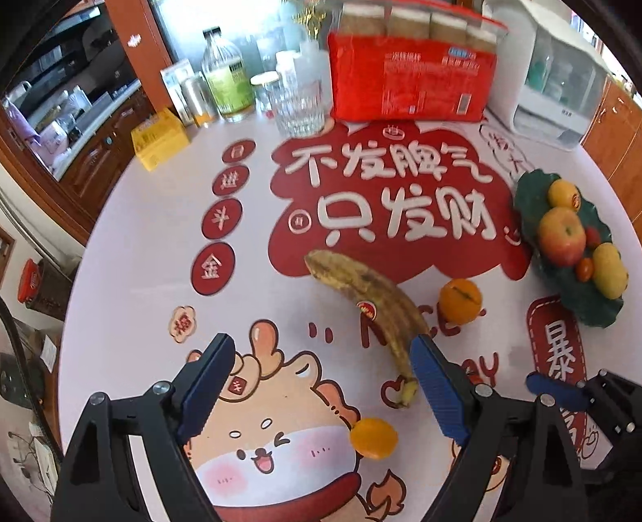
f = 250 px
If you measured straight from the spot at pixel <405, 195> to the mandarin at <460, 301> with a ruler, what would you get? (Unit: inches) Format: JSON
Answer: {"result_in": 5.7}
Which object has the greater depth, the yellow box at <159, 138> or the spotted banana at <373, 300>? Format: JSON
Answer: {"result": "yellow box"}
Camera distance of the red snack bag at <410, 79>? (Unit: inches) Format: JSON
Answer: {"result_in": 10.8}
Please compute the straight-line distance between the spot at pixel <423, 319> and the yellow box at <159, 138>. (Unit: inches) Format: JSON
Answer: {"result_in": 18.9}
